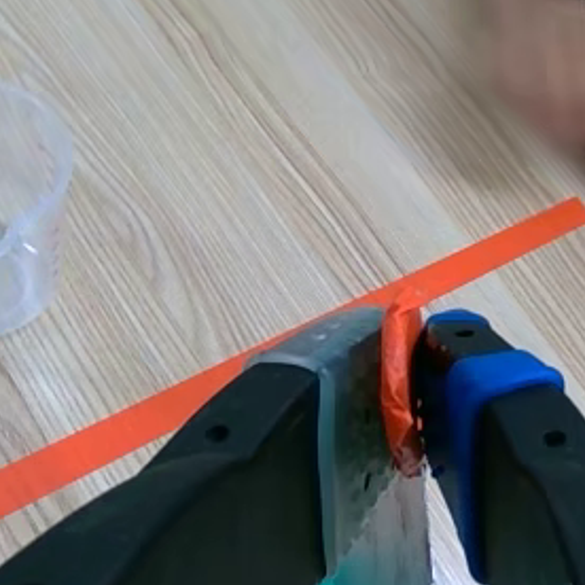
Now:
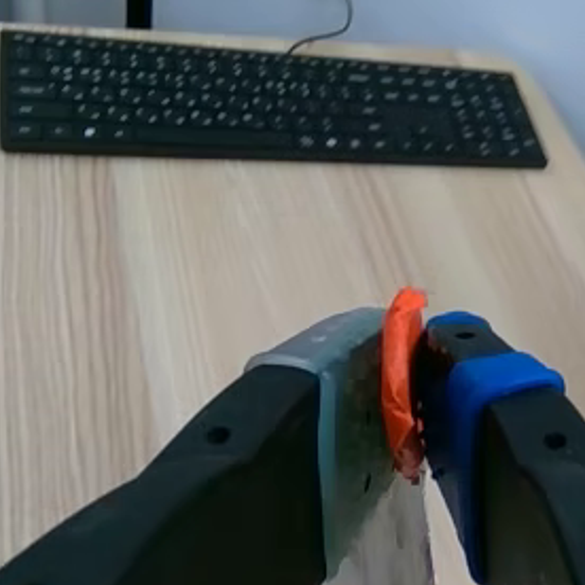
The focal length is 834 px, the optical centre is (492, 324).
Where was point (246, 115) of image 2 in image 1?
out of view
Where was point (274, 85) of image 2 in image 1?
out of view
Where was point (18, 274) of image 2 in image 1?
out of view
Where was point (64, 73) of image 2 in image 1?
out of view
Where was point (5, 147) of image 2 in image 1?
out of view
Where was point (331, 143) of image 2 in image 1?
out of view
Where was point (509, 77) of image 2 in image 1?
out of view
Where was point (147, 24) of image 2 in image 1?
out of view
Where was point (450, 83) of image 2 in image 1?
out of view
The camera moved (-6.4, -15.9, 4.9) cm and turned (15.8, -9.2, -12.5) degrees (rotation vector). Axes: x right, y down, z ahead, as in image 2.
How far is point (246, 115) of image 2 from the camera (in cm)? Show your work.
Match in image 1: out of view, so can't triangulate
Estimated depth ≈ 61.8 cm
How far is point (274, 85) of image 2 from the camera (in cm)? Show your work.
Match in image 1: out of view, so can't triangulate
Estimated depth ≈ 64.5 cm
